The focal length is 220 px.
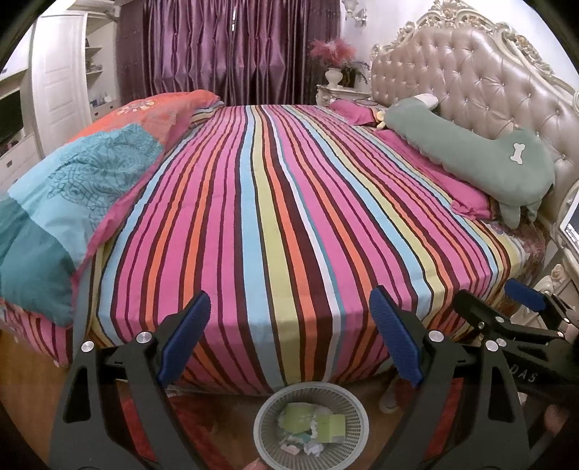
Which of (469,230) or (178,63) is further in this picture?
(178,63)

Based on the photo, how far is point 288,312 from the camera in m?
0.298

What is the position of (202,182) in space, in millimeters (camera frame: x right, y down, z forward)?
(-223, -135, 532)

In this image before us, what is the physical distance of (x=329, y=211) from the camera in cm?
45.8

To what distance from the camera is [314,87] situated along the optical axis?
2.365 m

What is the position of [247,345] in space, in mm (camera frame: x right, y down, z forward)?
(-61, 160, 291)

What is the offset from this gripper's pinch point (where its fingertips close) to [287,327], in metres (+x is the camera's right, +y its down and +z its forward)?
(-0.003, 0.094, 0.160)

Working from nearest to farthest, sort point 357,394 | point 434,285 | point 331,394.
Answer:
point 434,285
point 331,394
point 357,394

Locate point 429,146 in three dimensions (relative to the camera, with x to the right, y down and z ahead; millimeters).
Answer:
(498, -316, 638)

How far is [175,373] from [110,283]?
1.169ft

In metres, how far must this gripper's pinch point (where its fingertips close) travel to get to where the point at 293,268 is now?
0.214

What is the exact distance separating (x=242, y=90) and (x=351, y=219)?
2.766m

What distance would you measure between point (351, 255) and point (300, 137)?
0.616 m

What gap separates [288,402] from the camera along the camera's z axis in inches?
18.16

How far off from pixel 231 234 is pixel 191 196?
17.4 cm

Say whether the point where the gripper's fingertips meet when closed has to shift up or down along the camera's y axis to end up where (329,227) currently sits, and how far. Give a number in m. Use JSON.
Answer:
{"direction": "up", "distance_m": 0.048}

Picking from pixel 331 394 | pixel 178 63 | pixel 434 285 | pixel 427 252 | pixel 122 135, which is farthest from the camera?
pixel 178 63

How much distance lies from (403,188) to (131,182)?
740mm

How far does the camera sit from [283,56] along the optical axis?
216.9 cm

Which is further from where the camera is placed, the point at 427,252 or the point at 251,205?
the point at 251,205

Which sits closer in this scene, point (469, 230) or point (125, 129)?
point (469, 230)

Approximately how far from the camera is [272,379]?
14.39 inches

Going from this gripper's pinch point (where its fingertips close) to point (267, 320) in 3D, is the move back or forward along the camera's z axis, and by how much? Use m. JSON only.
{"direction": "forward", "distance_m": 0.159}

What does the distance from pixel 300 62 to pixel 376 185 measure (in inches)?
103.53

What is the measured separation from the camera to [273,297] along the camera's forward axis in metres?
0.310

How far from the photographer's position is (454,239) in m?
0.407

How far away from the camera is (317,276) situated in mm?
335
